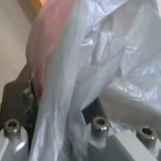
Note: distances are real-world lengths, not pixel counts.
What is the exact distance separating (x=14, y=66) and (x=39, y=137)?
28.6cm

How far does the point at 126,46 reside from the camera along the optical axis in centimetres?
14.5

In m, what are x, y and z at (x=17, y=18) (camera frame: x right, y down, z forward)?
(-0.094, -0.070, 0.325)

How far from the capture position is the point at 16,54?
0.356m

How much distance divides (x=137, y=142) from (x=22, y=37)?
11.08 inches

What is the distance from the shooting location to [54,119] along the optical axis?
0.337 ft

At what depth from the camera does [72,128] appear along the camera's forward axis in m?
0.108

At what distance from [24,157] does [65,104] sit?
0.086 ft

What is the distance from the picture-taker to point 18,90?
0.123 metres

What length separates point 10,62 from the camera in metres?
0.363

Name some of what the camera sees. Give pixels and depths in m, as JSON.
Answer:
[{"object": "garbage bag", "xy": [101, 44], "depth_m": 0.127}]

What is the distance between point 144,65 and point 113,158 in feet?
0.249

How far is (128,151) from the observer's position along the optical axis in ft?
0.287

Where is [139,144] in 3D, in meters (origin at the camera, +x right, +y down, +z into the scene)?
(0.021, 0.018, 0.091)

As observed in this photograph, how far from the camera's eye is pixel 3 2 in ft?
1.014
